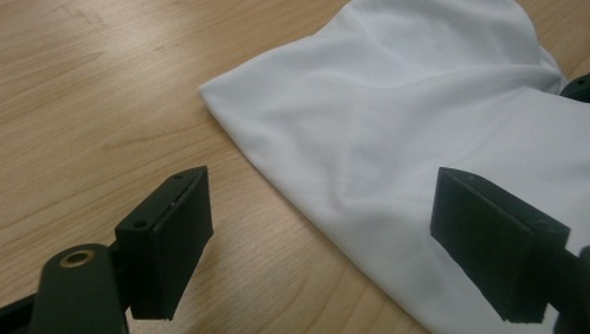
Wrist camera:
> What's the z-distance of the spot at (64,93) from the camera, in meters?
around 0.142 m
> Of the spot at (84,216) and the spot at (166,217), which is a longer way from the camera?
the spot at (84,216)
> Quick check: how far is the spot at (64,93) from the cloth at (418,105), in meters?
around 0.163 m
> Say the depth of the spot at (554,38). (Unit: meters)
around 0.205 m
> Of the two, the spot at (2,201) and the spot at (203,32), which one is farther back?
the spot at (203,32)
> What's the distance to the cloth at (418,105) from the camera position, in meters?
around 0.130 m
> Can you estimate how far the spot at (2,201) is from the spot at (9,173), in meters?
around 0.012 m
> What is the distance between the camera and the spot at (9,173), in meters?
around 0.120 m
